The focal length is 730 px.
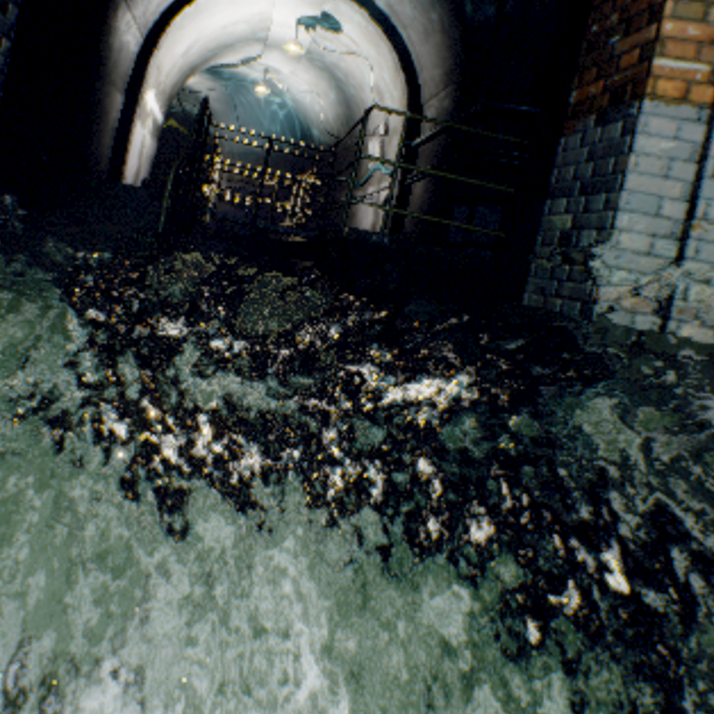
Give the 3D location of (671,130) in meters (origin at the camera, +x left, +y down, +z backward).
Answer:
(-1.48, -1.10, -3.53)

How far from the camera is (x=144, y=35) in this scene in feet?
33.0

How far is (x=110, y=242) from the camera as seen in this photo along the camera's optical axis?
724cm

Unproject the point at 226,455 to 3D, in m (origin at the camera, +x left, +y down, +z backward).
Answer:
(0.37, 0.26, -2.01)

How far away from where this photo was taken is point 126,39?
30.4 feet

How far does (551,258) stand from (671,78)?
3.62 feet

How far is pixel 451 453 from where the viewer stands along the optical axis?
272 centimetres

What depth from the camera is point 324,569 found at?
1.48m

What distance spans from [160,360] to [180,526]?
5.94 feet

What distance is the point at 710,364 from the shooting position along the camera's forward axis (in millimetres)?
3115

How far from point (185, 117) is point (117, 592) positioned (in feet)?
88.1

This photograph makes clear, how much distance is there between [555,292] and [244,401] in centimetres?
206

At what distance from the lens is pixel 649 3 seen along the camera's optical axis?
3624 mm

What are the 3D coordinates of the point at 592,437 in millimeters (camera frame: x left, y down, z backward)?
(-840, 275, -2781)

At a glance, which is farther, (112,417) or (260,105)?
(260,105)

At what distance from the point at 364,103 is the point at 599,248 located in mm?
11931

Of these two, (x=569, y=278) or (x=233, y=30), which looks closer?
(x=569, y=278)

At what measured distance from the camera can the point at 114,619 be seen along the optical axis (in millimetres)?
1212

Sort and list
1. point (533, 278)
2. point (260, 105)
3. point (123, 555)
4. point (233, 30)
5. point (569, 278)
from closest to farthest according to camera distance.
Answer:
point (123, 555) < point (569, 278) < point (533, 278) < point (233, 30) < point (260, 105)

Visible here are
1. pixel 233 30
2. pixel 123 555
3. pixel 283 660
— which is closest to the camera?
pixel 283 660

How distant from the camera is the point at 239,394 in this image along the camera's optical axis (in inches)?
113

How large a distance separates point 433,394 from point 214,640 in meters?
2.10

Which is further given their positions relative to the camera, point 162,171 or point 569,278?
point 162,171
